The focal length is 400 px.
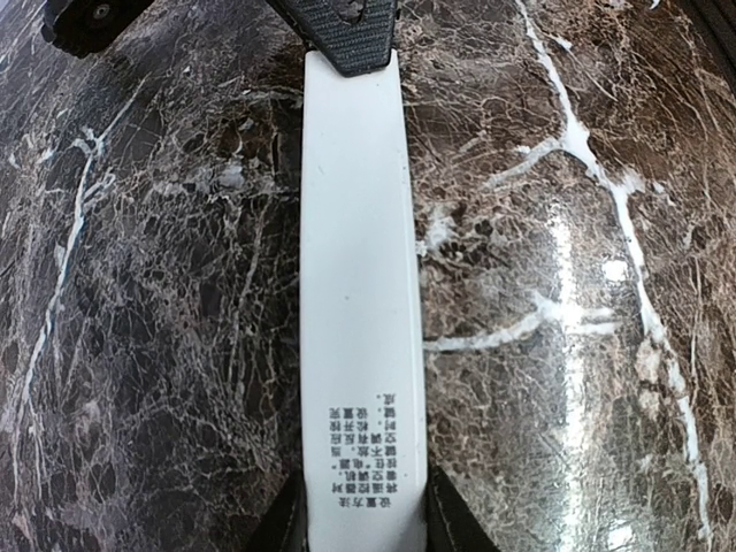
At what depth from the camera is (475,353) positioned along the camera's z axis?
11.4cm

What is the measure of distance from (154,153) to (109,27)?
0.061 metres

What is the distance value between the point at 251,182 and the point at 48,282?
112 millimetres

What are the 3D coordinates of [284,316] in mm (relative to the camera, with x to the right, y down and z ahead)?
(-24, 13, 126)

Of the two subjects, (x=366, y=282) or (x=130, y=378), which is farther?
(x=130, y=378)

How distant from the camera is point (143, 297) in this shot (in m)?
0.136

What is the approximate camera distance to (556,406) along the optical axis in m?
0.106

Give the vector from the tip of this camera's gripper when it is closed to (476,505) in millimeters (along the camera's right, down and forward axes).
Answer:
(33, 15, 10)

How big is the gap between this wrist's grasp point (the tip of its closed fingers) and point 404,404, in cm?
2.8

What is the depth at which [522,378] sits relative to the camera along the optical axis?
11.0cm

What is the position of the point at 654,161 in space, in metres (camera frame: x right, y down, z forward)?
(0.118, -0.046, 0.121)

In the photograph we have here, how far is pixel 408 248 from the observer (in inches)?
3.65

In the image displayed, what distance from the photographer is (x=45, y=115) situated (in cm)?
18.3

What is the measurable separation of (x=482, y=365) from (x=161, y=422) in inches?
4.35

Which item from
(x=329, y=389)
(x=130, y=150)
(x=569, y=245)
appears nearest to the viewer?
(x=329, y=389)

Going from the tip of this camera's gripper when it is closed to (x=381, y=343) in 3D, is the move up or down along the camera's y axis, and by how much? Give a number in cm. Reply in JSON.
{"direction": "up", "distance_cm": 3.9}

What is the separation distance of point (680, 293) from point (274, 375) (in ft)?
0.472

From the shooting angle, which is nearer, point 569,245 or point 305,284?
point 305,284

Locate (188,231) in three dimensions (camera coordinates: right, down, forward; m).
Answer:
(-0.065, -0.017, 0.140)

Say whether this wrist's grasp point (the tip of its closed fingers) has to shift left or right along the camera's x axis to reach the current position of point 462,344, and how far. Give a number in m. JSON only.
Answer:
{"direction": "right", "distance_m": 0.029}

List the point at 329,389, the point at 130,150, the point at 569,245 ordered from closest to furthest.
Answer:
the point at 329,389 → the point at 569,245 → the point at 130,150

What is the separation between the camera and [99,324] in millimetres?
136

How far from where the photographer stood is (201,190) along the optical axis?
144 millimetres

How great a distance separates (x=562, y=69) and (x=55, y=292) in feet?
0.804

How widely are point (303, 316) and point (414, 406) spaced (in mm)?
33

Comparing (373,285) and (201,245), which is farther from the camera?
(201,245)

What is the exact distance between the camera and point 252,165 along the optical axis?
5.65 inches
